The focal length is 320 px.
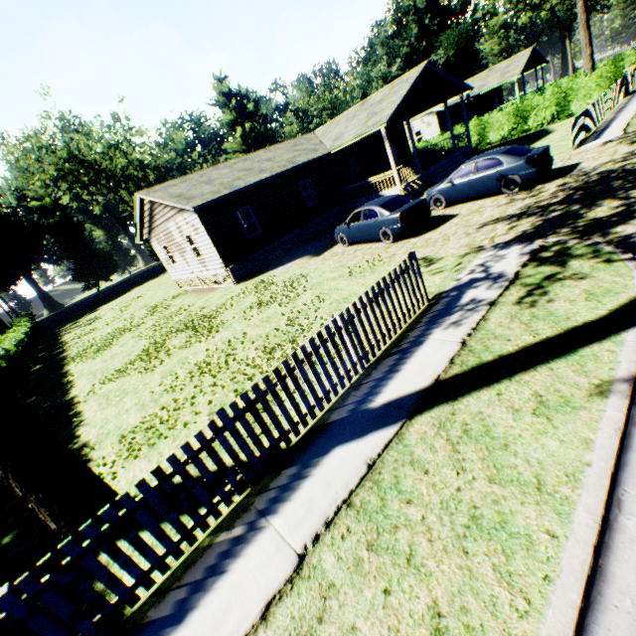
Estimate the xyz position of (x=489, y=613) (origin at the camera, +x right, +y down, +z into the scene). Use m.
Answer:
(1.33, 2.29, 2.46)

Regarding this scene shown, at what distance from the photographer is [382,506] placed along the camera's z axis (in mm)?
3527

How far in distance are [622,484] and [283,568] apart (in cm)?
340

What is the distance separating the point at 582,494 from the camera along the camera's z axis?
289 centimetres

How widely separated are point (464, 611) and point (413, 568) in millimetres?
479

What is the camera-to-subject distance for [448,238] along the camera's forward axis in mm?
10781

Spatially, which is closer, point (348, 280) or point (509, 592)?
point (509, 592)

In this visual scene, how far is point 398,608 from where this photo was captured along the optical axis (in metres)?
2.70

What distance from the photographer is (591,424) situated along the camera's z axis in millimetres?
3400

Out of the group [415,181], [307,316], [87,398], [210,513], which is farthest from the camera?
[415,181]

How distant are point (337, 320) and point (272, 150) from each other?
2176 centimetres

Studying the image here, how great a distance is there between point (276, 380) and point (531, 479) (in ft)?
10.7

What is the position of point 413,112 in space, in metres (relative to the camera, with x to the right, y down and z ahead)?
(5.83, -12.47, 19.33)

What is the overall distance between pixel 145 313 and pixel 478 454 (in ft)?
75.0

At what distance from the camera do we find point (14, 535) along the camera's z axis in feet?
19.4

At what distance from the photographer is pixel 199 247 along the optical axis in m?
18.3

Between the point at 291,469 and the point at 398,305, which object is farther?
the point at 398,305

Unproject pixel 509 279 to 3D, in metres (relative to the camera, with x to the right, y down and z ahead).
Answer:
(4.01, -0.80, 6.66)

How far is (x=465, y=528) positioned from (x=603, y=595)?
3.22 ft

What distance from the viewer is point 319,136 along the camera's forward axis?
24.6 metres

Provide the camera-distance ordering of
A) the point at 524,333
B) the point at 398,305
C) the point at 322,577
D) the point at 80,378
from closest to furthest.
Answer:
the point at 322,577 → the point at 524,333 → the point at 398,305 → the point at 80,378

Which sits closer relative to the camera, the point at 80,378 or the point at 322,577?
the point at 322,577

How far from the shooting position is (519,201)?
442 inches
